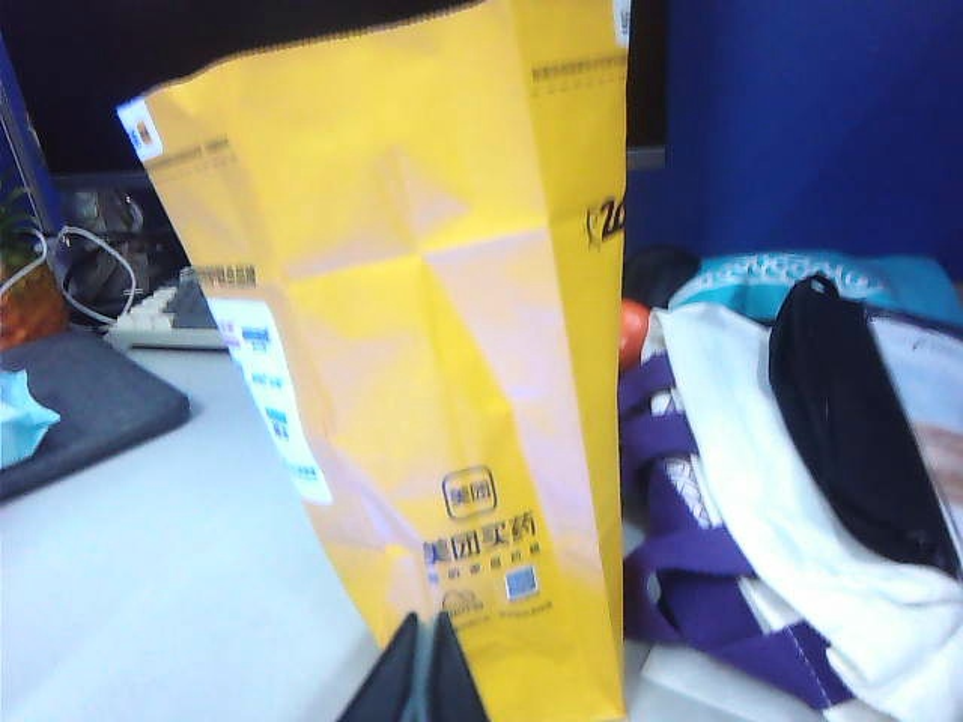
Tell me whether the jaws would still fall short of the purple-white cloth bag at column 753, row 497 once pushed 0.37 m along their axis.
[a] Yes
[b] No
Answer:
[b]
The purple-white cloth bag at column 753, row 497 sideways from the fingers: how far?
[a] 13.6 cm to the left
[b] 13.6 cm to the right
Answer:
[b]
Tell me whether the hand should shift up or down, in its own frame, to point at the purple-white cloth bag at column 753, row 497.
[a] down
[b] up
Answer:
[a]
